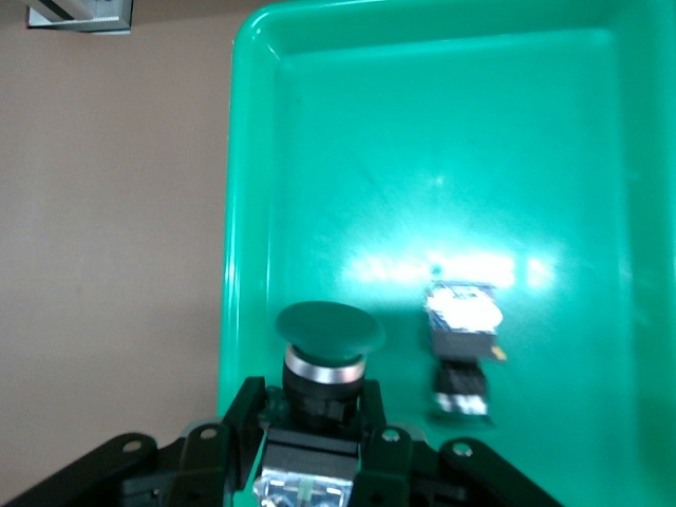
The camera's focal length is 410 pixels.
(1) What's the range from the camera to the surface at 600,128 in centimetres? Format: JSON
Solution: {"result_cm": 23.8}
(2) Depth of the green-capped button seen at 329,354 from the viewer in centimetres? Format: JSON
Solution: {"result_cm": 13.6}
(3) Please tell me whether the surface at 333,263 or the surface at 458,358 is farther from the camera. Format: JSON
Solution: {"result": "surface at 333,263"}
(4) Distance of the surface at 276,464 from the lens in centimetres? Format: JSON
Solution: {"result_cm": 12.4}
(5) i need the depth for the surface at 573,317
(Unit: centimetres) Format: JSON
Solution: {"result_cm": 23.0}
(6) Under 10 cm from the camera, the surface at 638,447? Format: JSON
Solution: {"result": false}
(7) Give me the direct distance from the green-capped button seen at 329,354 to the surface at 600,128. (Unit: centimetres) Format: JSON
Solution: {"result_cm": 21.6}
